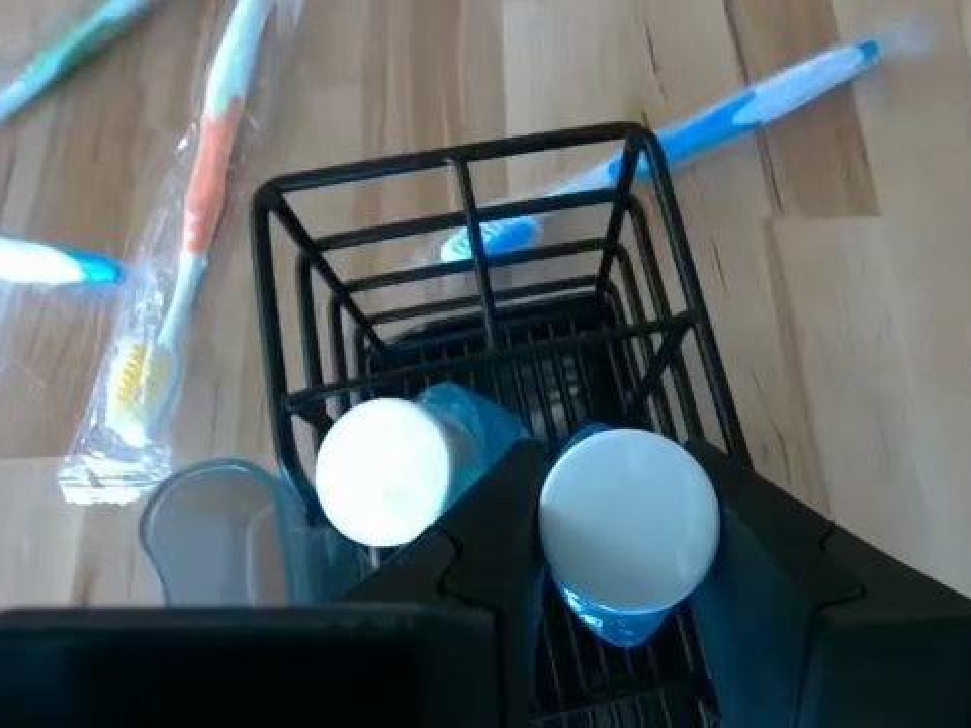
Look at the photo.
Input: Would pulling the white cap seen at (628, 498) toward the toothbrush seen at (146, 362) mean dragging it to the right in the image?
Output: no
Input: Using only one horizontal arrow key, which one, right or left, walks a crosshair from the toothbrush seen at (146, 362) onto the white cap seen at (628, 498)?
Output: right
Input: If the toothbrush seen at (146, 362) and the white cap seen at (628, 498) were slid sideways until both sat on one line of sight from the camera, which would block the view of the other, the toothbrush seen at (146, 362) or the white cap seen at (628, 498)?
Output: the white cap
Input: If a second camera were placed far out along the first camera's view direction, facing back at it, which object would it see as closer, the white cap seen at (628, 498) or the toothbrush seen at (146, 362)?
Output: the toothbrush
